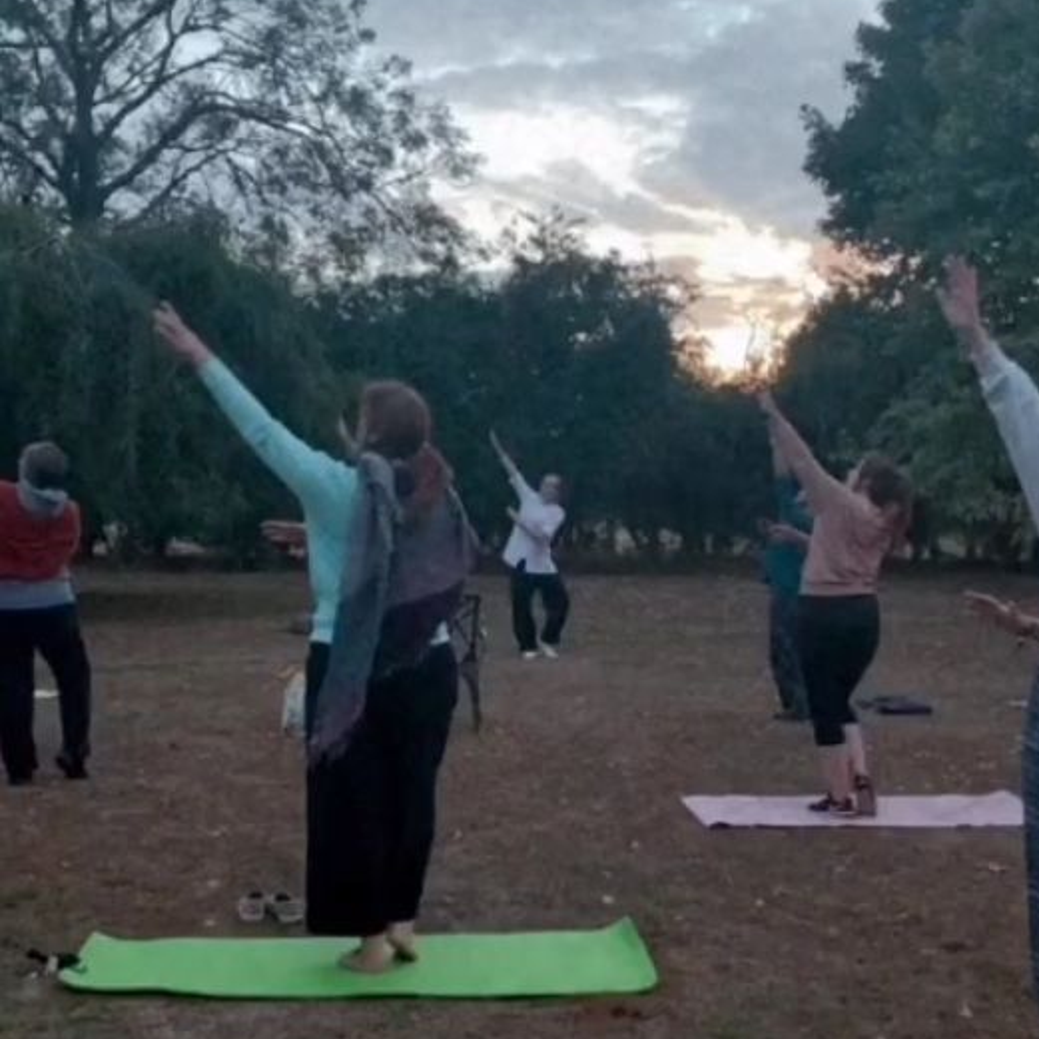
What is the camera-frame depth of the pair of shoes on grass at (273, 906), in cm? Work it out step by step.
Opposite edges: (235, 906), (303, 911)
Actual size parallel to the image plane ≈ 23.8 cm
Apparent size = sqrt((303 - 235)^2 + (911 - 906)^2) = 68 px
Focal length ≈ 2110 px
Depth = focal length * actual size / apparent size = 2110 * 23.8 / 68 = 738.5 cm
